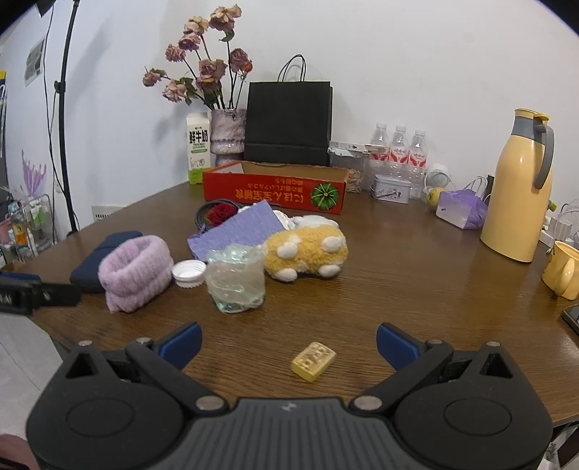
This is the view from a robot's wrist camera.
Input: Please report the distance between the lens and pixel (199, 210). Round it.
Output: The depth of pixel (199, 210) is 18in.
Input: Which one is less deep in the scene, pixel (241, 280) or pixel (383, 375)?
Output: Between pixel (241, 280) and pixel (383, 375), the one closer to the camera is pixel (383, 375).
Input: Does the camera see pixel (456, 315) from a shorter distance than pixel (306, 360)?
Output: Nope.
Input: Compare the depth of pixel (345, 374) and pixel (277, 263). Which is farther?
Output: Ranking pixel (345, 374) and pixel (277, 263) by depth, the farther comes out as pixel (277, 263).
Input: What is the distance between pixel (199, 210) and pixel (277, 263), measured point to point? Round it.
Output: The estimated distance from pixel (277, 263) to pixel (199, 210) is 9in.
